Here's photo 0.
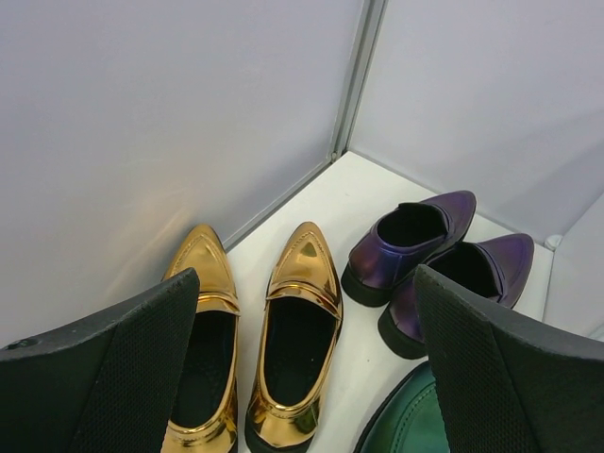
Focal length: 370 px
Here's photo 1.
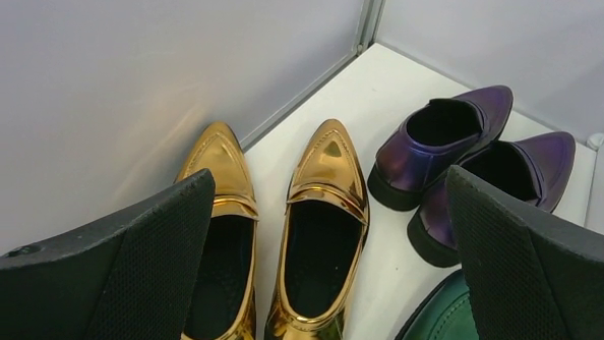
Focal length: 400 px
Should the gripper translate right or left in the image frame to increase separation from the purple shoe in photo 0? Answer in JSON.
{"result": "left"}
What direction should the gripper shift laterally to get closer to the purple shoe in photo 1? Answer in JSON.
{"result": "right"}
